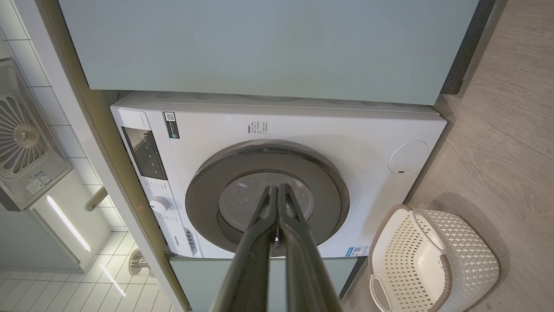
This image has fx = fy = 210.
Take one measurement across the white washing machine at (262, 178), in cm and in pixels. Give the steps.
True size ≈ 83.7 cm
Endpoints: (137, 173), (412, 184)
Size in pixels = √((412 − 137)² + (184 − 173)²) = 275 px
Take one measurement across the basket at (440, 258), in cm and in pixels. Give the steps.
True size ≈ 31.6 cm
Endpoints: (369, 258), (495, 258)
Size in pixels = 495 − 369 = 126 px
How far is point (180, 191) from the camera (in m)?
0.63
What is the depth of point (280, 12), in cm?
39.4
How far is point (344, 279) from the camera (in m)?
0.97
